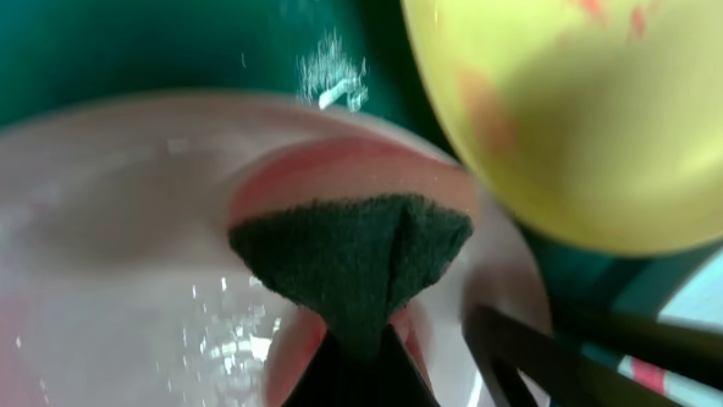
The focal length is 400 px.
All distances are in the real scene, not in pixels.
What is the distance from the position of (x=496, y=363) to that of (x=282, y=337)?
64 millimetres

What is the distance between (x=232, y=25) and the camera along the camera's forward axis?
94 millimetres

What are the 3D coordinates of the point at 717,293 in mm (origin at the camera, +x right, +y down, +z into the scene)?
(149, 38, 165)

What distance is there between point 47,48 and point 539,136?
12.8 centimetres

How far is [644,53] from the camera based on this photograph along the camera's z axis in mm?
120

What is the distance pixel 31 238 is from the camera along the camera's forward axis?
93mm

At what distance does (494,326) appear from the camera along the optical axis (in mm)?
117

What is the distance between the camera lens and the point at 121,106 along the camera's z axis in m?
0.088

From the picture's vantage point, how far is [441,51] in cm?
10.5

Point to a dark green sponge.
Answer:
[353,257]

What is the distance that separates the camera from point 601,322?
117 millimetres

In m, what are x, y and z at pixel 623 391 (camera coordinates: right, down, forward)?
(0.057, 0.041, 0.085)

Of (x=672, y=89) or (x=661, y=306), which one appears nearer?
(x=672, y=89)

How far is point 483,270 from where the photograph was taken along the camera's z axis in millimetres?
129

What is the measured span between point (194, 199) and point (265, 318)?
0.039m

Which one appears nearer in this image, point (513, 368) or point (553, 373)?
point (553, 373)

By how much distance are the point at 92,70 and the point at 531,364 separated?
128 mm

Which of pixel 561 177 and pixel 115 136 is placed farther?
pixel 561 177
